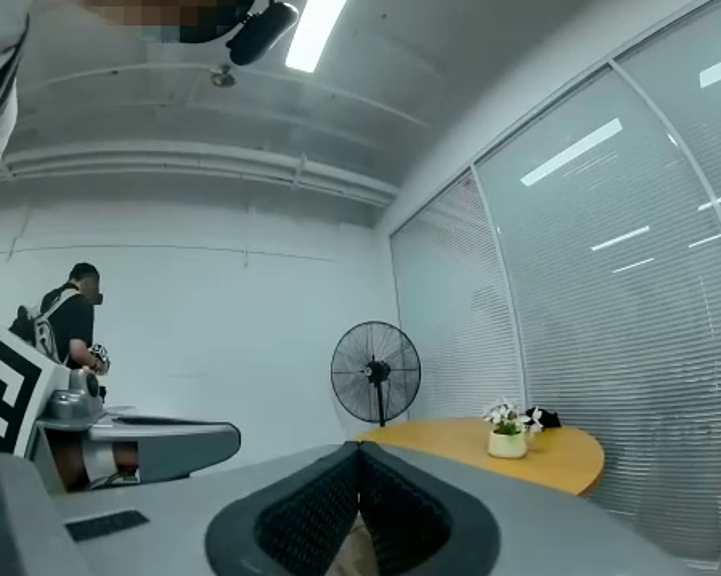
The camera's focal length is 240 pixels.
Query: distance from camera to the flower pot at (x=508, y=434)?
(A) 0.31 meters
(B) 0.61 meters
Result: B
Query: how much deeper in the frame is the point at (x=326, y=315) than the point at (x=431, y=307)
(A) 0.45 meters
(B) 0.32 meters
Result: B
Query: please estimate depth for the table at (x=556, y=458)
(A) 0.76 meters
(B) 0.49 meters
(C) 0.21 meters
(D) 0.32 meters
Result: B
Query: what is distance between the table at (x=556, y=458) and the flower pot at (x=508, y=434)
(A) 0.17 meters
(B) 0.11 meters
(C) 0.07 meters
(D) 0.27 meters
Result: A
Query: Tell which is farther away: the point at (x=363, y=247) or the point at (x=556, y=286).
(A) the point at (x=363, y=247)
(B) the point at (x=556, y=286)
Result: A
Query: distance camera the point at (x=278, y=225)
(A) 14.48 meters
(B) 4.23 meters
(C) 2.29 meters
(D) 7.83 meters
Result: C
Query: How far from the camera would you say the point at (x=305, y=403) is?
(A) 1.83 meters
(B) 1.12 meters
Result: A
